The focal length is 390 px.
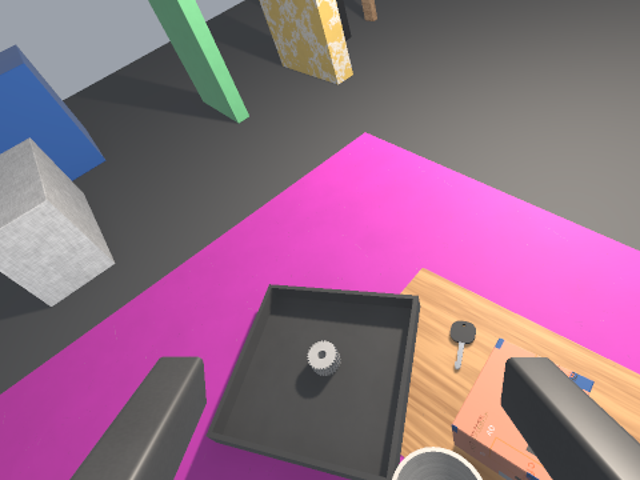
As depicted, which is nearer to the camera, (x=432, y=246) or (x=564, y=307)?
(x=564, y=307)

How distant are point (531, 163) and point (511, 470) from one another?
1.418 meters

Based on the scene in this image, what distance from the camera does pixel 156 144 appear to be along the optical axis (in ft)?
8.341

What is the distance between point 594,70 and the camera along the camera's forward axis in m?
1.751

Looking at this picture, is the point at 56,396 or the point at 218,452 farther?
the point at 56,396

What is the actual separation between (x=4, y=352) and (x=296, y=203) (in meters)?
1.676

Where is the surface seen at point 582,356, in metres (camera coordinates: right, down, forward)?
(0.269, 0.119, 0.400)

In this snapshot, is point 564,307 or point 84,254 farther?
point 84,254

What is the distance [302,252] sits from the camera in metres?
0.611

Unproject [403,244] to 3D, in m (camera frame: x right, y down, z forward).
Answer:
(0.121, 0.007, 0.564)

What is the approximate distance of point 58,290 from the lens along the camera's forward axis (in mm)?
1719

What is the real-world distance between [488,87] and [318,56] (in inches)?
39.84

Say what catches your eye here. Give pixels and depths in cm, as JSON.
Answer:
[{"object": "key", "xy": [462, 338], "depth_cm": 44.5}, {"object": "box", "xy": [491, 424], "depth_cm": 32.9}, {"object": "tray", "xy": [324, 404], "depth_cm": 44.0}, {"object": "gear", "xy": [324, 358], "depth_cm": 45.6}]

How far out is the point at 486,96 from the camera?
1.852m

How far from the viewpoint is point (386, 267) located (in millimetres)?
546

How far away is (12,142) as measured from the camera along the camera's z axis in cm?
226.1

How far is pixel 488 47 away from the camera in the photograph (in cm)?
214.7

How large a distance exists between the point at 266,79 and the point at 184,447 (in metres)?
2.912
